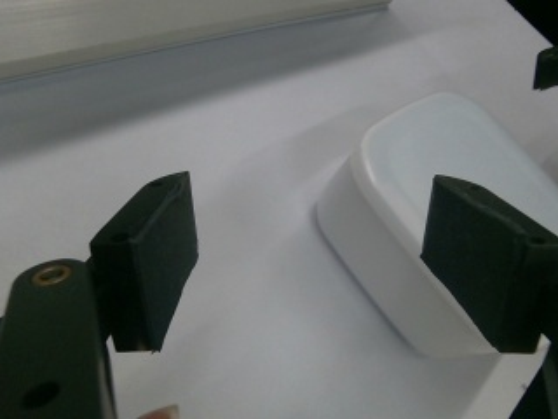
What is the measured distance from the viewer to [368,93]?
298mm

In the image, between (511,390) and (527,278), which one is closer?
(527,278)

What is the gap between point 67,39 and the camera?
0.209 meters

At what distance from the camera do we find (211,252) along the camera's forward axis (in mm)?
191

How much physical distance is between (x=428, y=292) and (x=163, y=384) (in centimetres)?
11.9

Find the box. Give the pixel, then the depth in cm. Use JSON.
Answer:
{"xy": [393, 252], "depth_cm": 17.1}

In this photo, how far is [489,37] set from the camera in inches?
16.68

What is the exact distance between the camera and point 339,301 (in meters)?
0.202

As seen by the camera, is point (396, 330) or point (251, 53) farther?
point (251, 53)

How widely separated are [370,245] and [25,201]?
0.160 m

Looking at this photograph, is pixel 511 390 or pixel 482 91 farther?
pixel 482 91

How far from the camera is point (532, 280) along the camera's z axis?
72 mm

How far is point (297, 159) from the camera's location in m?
0.240

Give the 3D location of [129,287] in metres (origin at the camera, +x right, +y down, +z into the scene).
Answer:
(-0.029, 0.015, 0.075)

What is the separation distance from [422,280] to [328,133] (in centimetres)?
13.1

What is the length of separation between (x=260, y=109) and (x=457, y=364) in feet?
0.635

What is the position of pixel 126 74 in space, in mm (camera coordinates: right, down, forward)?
(-90, -80, 225)

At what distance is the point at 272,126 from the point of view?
0.807 feet
